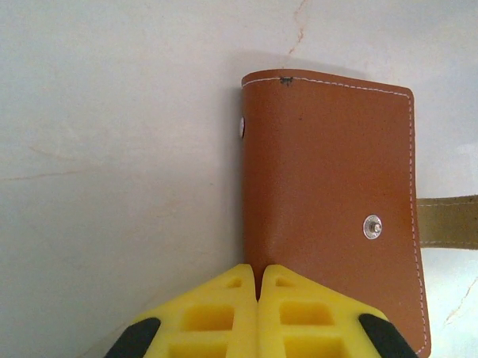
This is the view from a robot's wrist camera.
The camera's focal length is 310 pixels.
Prompt: Facing the same way as the lens, would the card holder located at column 333, row 216 be off to your right or left?
Response: right

Prompt: From which side should air be blown at the card holder located at column 333, row 216 to move it away from the photo's middle, right or left?
Response: left

